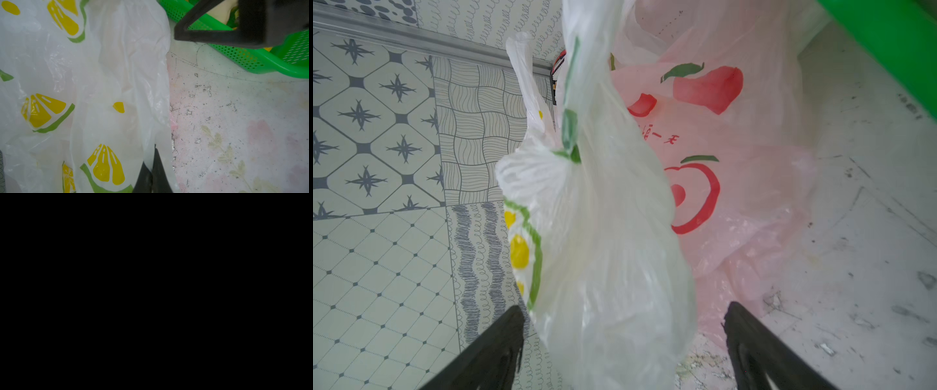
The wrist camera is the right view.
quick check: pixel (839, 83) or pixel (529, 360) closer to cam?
Pixel (839, 83), I think.
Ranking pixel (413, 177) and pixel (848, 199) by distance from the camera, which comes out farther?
The more distant is pixel (413, 177).
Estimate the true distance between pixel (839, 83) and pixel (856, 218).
Around 10.0cm, point to point.
